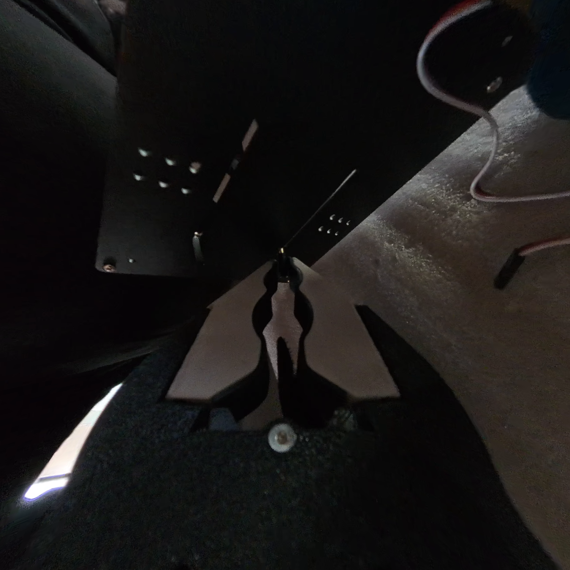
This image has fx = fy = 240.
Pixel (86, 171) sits 7 in from the camera.
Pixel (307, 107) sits 3 in from the camera.
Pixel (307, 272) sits 5 in from the camera.
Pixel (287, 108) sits 3 in from the camera.
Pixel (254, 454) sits 2 in from the camera.
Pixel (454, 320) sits 4 in from the camera.
